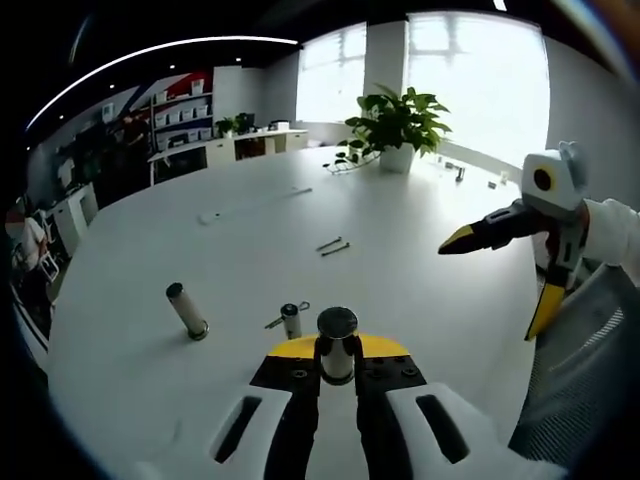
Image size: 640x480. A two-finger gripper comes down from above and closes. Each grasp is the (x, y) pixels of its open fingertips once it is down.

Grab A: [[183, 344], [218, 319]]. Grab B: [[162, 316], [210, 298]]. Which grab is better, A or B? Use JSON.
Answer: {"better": "B", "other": "misses"}

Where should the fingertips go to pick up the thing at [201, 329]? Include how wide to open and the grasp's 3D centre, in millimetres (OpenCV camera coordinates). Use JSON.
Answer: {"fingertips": [[171, 322], [203, 301]], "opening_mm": 43, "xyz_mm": [-142, 65, 163]}

